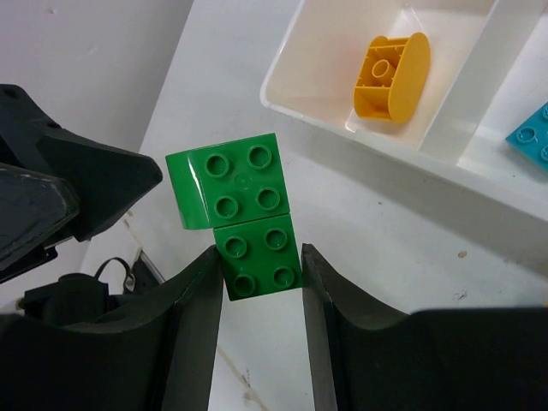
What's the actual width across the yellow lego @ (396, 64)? 4.6 cm
